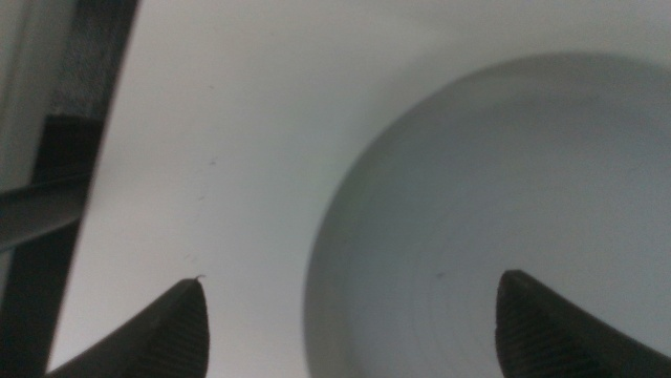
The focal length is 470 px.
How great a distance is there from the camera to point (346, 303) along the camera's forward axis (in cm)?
18.6

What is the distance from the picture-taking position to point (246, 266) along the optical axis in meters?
0.18

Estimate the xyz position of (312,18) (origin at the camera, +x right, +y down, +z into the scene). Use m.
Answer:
(-0.010, -0.064, 0.175)

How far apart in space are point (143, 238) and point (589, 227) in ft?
0.56

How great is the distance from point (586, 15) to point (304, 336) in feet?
0.52

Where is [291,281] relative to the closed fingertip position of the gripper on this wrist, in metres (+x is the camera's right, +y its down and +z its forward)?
(-0.023, 0.007, 0.067)

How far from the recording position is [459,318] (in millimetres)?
185

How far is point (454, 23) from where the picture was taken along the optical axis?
0.572 ft

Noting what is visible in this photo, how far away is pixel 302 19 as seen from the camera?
17.5cm

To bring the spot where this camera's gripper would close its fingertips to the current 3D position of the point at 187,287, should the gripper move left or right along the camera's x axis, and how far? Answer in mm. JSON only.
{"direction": "left", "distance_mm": 39}

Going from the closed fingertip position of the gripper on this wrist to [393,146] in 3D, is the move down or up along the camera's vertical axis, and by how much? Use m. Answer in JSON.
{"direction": "up", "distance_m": 0.046}

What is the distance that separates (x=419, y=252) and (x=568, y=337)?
98mm

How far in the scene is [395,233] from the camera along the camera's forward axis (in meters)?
0.18

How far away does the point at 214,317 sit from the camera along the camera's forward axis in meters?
0.19

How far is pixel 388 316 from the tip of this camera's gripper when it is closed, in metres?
0.07

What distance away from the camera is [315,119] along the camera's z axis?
0.18m

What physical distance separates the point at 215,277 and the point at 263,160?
5.0 centimetres

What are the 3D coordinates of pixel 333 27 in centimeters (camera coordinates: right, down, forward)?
(-0.2, -6.0, 17.5)

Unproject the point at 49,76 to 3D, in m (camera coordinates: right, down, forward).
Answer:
(-0.112, -0.044, 0.184)

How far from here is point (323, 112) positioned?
179mm

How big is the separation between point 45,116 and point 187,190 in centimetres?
6.2

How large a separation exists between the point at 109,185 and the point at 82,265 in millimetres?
33
